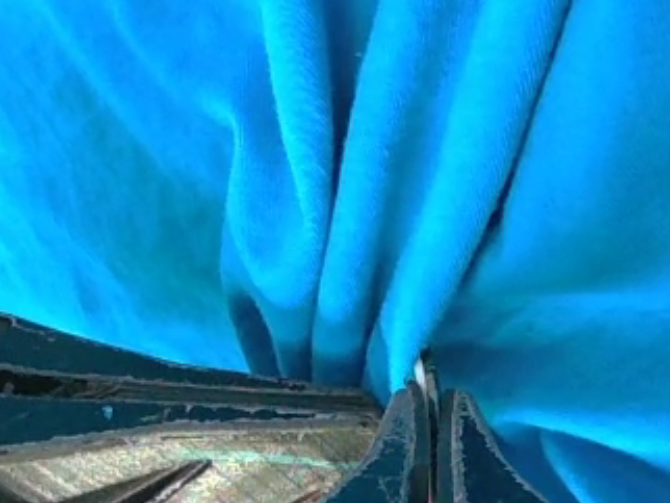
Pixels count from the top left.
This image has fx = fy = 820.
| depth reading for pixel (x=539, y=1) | 4.6 in |
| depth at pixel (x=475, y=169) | 5.2 in |
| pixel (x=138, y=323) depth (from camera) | 9.5 in |
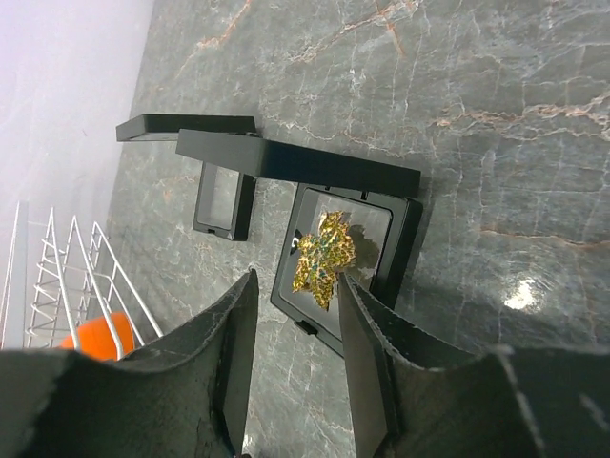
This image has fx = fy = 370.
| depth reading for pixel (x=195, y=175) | 12.7 in |
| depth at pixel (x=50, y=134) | 22.4 in |
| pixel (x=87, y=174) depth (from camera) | 24.3 in |
